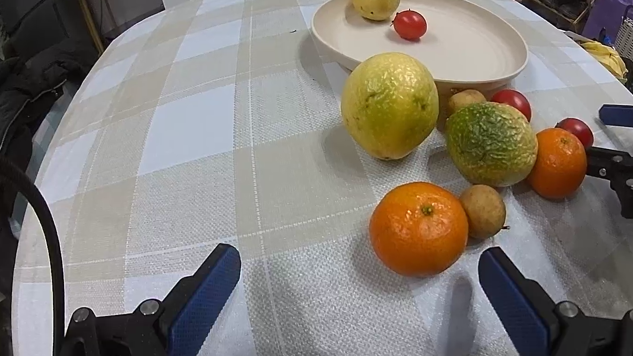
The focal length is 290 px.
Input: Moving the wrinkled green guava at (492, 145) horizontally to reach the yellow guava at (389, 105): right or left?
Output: left
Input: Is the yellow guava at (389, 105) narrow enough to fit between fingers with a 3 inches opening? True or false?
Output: True
